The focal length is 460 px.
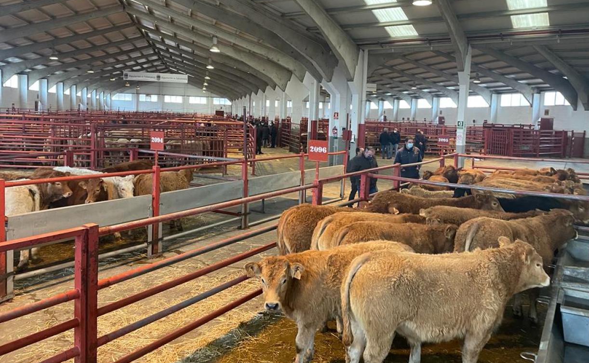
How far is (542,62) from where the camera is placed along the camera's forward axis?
2356cm

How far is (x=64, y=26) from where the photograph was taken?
22.9 meters

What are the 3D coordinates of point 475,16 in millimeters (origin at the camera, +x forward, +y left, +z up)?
(13744, -5395, 4922)

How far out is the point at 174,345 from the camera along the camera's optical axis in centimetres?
403

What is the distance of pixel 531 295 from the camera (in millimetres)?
4633

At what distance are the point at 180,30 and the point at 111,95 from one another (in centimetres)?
4335

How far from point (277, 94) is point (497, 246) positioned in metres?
32.2

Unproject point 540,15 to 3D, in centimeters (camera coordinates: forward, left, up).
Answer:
(1314, -700, 474)

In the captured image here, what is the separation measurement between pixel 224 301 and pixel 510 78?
2849 centimetres

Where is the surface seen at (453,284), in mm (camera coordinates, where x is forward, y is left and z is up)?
(3343, -1154, -748)

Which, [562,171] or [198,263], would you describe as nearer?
[198,263]

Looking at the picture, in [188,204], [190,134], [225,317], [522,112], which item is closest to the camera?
[225,317]

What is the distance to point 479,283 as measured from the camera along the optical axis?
3.39m

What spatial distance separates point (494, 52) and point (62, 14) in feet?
66.1

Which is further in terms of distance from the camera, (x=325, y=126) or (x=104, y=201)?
(x=325, y=126)

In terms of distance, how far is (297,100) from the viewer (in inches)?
1066

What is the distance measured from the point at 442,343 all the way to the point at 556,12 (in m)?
11.9

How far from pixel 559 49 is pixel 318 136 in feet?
40.4

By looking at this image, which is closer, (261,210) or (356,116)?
(261,210)

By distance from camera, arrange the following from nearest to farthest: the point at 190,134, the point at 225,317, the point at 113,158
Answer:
the point at 225,317
the point at 113,158
the point at 190,134

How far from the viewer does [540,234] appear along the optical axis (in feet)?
16.3

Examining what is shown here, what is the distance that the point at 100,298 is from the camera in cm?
507

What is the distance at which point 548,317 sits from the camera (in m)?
3.47
